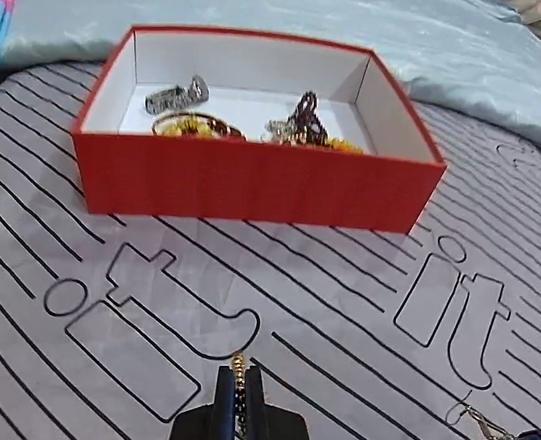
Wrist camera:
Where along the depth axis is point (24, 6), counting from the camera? about 16.4 in
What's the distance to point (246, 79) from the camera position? about 14.8 in
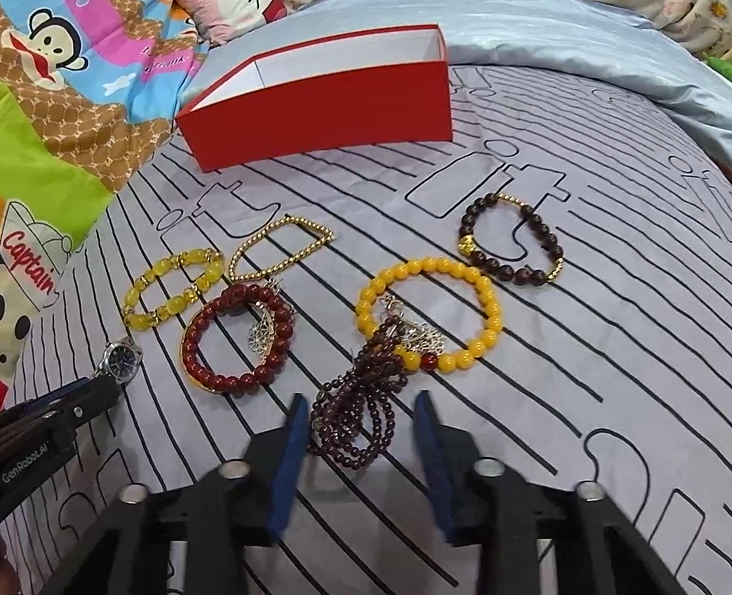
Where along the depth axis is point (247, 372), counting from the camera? about 5.8 in
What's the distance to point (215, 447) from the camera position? about 5.3 in
